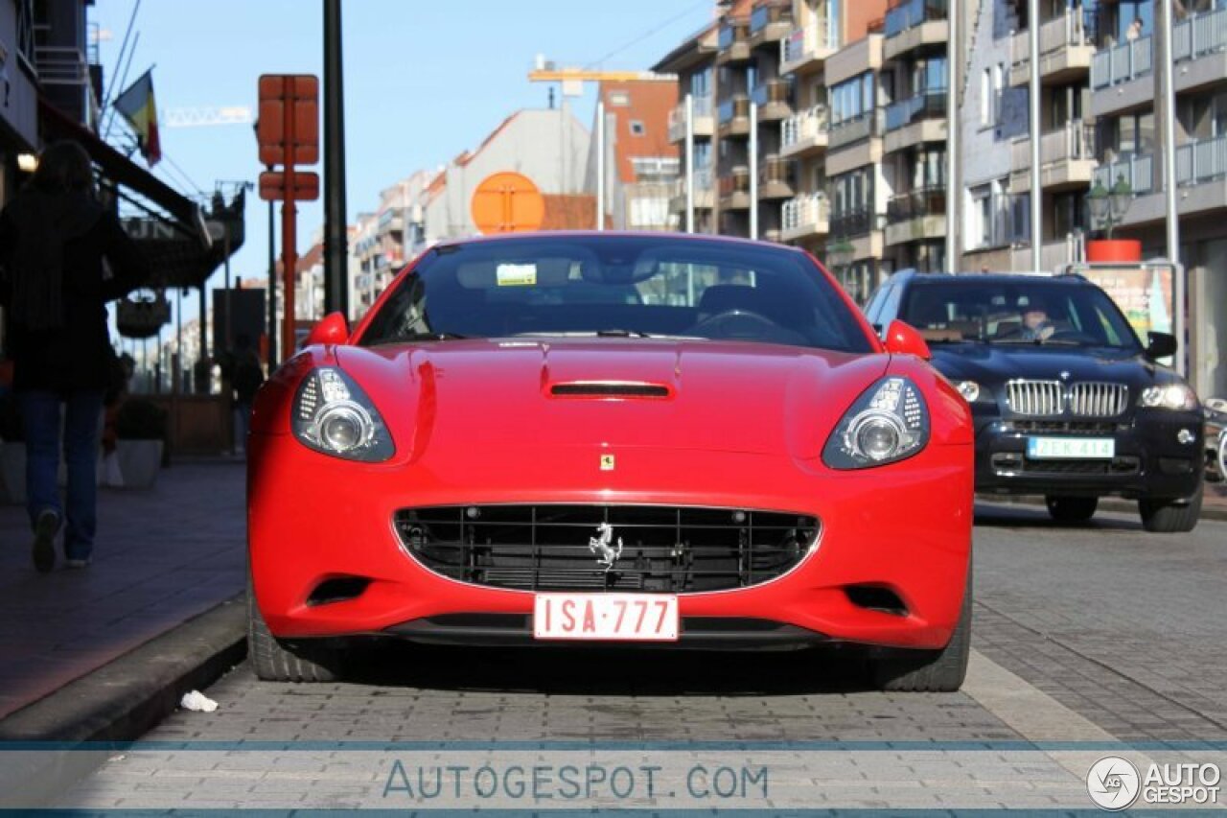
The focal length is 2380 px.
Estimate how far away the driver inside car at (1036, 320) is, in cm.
1656.2
